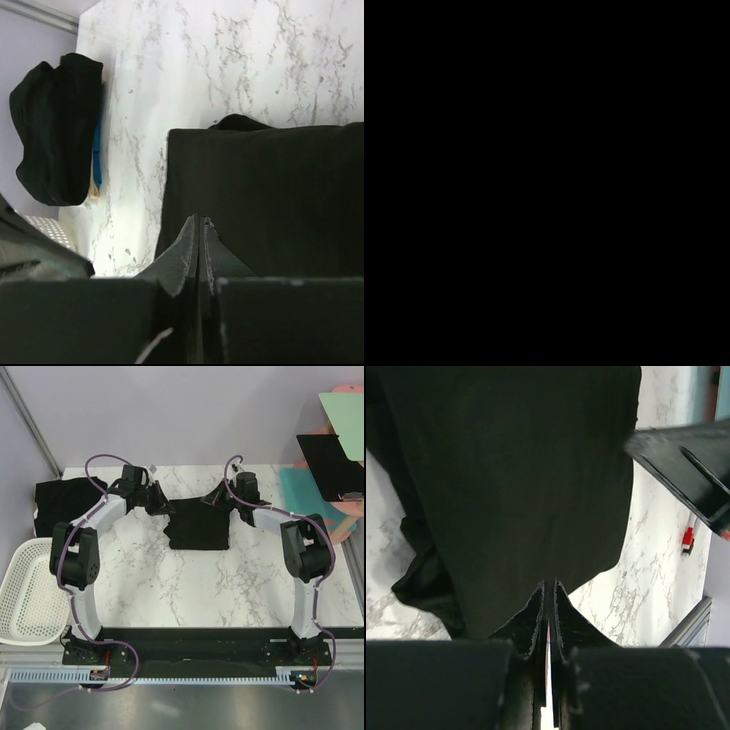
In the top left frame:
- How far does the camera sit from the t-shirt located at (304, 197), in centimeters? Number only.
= 17.1
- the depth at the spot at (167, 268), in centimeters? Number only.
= 8.5
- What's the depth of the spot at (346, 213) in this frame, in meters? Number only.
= 0.153
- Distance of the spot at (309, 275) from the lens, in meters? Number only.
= 0.168
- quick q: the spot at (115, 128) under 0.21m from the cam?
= no
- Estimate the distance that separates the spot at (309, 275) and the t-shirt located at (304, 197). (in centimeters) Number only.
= 4.6
